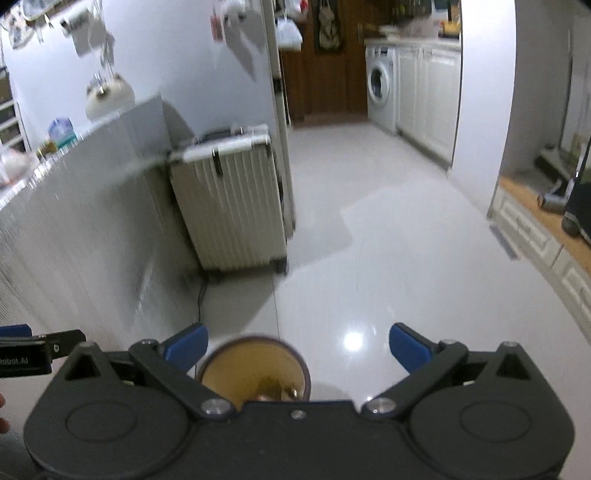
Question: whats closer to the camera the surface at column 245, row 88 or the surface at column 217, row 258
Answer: the surface at column 245, row 88

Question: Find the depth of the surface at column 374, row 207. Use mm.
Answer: 1448 millimeters

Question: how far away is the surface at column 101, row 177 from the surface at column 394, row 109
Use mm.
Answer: 2341 millimeters

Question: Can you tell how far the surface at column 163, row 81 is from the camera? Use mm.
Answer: 820 millimeters

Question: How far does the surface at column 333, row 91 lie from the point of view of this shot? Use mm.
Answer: 2775 millimeters

